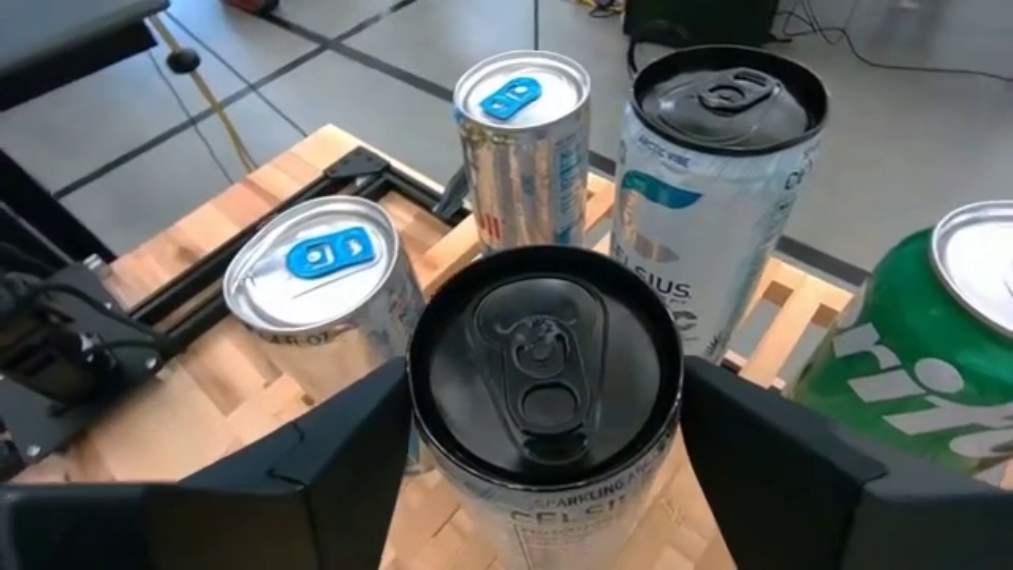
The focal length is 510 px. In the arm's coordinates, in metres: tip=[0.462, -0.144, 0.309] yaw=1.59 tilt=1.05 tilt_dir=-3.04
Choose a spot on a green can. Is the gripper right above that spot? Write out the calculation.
Green can: at (934, 349)
Spot straight below the gripper: (550, 374)
Error right in the image: about 0.107 m
Error up in the image: about 0.023 m
Image right, in the arm's axes = (cos(yaw), sin(yaw)) = (cos(1.59), sin(1.59)) = (-0.019, 1.000)
Image up, in the arm's axes = (-sin(yaw), cos(yaw)) = (-1.000, -0.019)
Move = error right * image right + error up * image up = 0.107 * (-0.019, 1.000) + 0.023 * (-1.000, -0.019) = (-0.025, 0.107) m
Goal = tip + move = (0.462, -0.144) + (-0.025, 0.107) = (0.437, -0.037) m
Distance to move = sqrt((-0.025)^2 + 0.107^2) = 0.110 m
Lined up (within 0.02 m)? 0.110 >= 0.02, so no
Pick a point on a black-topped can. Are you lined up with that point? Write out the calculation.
Black-topped can: at (548, 395)
Spot straight below the gripper: (550, 374)
Error right in the image: about 0.000 m
Error up in the image: about -0.012 m
Image right, in the arm's axes = (cos(yaw), sin(yaw)) = (cos(1.59), sin(1.59)) = (-0.019, 1.000)
Image up, in the arm's axes = (-sin(yaw), cos(yaw)) = (-1.000, -0.019)
Move = error right * image right + error up * image up = 0.000 * (-0.019, 1.000) + (-0.012) * (-1.000, -0.019) = (0.012, 0.000) m
Goal = tip + move = (0.462, -0.144) + (0.012, 0.000) = (0.474, -0.144) m
Distance to move = sqrt(0.012^2 + 0.000^2) = 0.012 m
Lined up (within 0.02 m)? 0.012 < 0.02, so yes
